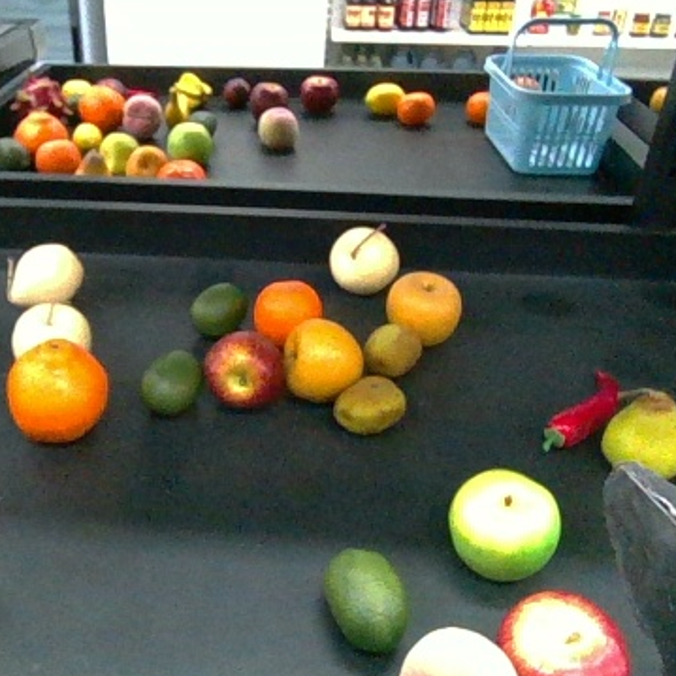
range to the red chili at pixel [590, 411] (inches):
29.2
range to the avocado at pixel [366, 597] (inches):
20.8
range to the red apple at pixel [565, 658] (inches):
18.4
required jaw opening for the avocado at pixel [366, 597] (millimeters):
57
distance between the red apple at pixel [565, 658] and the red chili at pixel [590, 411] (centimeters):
33.4
